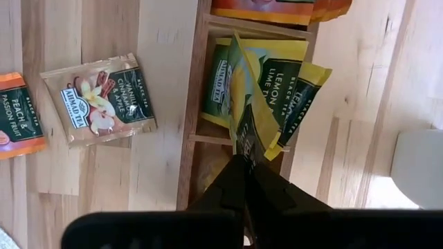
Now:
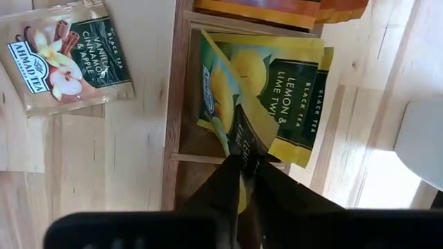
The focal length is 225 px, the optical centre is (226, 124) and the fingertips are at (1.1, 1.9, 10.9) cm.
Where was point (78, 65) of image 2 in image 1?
[112, 105]
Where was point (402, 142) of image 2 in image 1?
[397, 170]
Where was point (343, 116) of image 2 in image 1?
[339, 145]
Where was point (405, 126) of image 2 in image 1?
[398, 155]
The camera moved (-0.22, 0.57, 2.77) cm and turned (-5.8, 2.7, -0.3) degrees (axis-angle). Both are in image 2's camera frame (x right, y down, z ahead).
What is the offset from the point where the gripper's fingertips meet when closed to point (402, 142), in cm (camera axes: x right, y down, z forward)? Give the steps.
Match in image 1: (397, 170)
Lens distortion: small
Without the rotation = (397, 170) rotated by (5.8, -2.7, 0.3) degrees = (378, 146)
Parallax in x = 378 - 402 = -24 px
Pixels from centre = 378 - 226 = 152 px
Depth = (focal length * move right - pixels from centre * move ahead) / parallax = (225 * (-0.22) - 152 * 2.77) / (-24) = (-49.5 - 421.04) / (-24) = -470.54 / (-24) = 19.6 cm
Right of the camera ~ 15.6 cm
Down from the camera ~ 1.6 cm
From the fingertips = (right, down, depth) - fingertips = (15.6, 1.6, 19.6) - (1.1, 1.9, 10.9) = (14.5, -0.3, 8.7) cm
Between the fingers? no
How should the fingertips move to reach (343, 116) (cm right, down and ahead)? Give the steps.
Match in image 1: (339, 145)
Lens distortion: small
Without the rotation = (339, 145) rotated by (5.8, -2.7, 0.3) degrees = (326, 122)
Parallax in x = 326 - 343 = -17 px
Pixels from centre = 326 - 226 = 100 px
Depth = (focal length * move right - pixels from centre * move ahead) / parallax = (225 * (-0.22) - 100 * 2.77) / (-17) = (-49.5 - 277) / (-17) = -326.5 / (-17) = 19.2 cm
Right of the camera = (x - centre x) * depth / focal length = (343 - 226) * 19.2 / 225 = 10.0 cm
Down from the camera = (y - centre y) * depth / focal length = (116 - 124) * 19.2 / 225 = -0.7 cm
From the fingertips = (right, down, depth) - fingertips = (10.0, -0.7, 19.2) - (1.1, 1.9, 10.9) = (8.9, -2.6, 8.3) cm
Between the fingers? no
